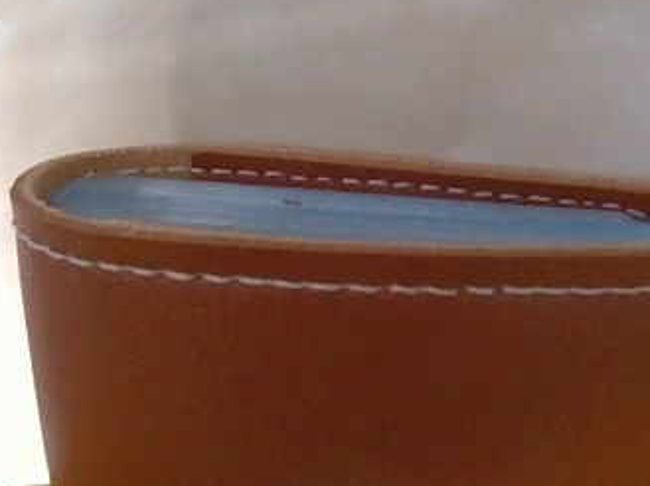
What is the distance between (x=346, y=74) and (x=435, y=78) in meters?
0.010

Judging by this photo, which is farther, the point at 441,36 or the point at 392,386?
the point at 441,36

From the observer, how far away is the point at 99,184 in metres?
0.083

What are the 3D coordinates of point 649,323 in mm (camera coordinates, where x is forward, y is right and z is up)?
(62, 26, -7)

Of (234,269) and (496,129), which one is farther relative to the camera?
(496,129)

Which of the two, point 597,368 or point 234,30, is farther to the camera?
point 234,30

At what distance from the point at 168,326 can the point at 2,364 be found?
2.69 inches

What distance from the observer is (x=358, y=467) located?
6.6 centimetres

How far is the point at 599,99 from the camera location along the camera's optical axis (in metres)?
0.081

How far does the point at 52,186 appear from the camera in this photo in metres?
0.079

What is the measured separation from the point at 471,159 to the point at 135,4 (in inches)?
1.70

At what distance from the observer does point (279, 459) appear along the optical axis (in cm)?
6.6

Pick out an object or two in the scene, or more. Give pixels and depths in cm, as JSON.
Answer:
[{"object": "blue-grey card", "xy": [366, 214], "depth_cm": 8.1}]

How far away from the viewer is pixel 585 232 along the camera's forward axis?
79 millimetres

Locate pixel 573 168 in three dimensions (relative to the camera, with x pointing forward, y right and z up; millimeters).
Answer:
(85, 28, 8)

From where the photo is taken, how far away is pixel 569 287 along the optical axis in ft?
0.198

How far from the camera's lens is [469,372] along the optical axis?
0.062 metres

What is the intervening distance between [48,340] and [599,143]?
59mm
